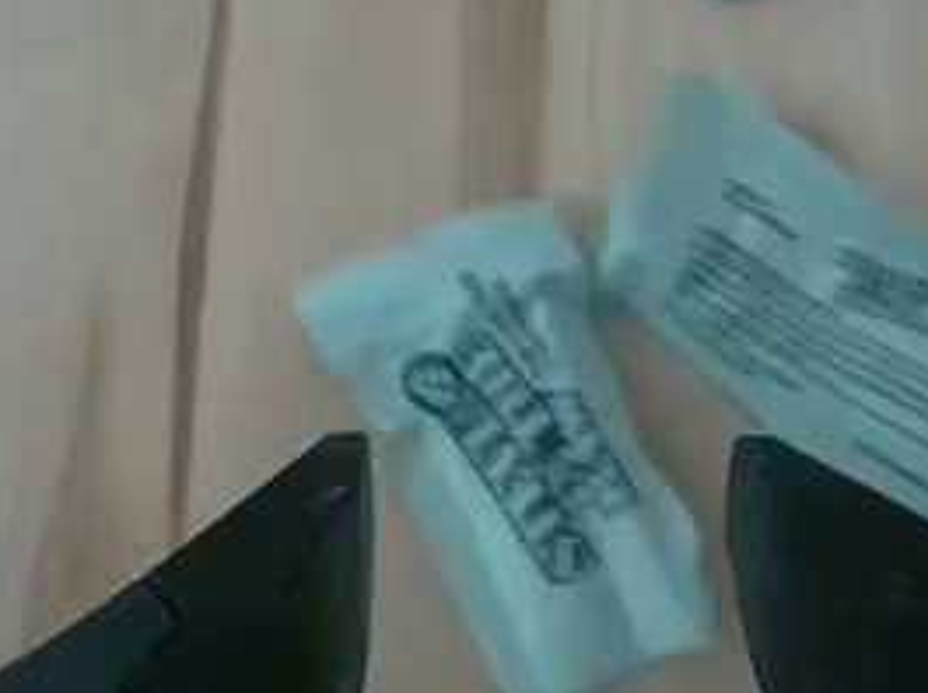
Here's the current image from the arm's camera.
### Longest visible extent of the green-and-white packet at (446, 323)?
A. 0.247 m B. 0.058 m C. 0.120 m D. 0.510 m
B.

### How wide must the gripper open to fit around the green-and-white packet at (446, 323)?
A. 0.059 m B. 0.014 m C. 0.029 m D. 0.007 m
C.

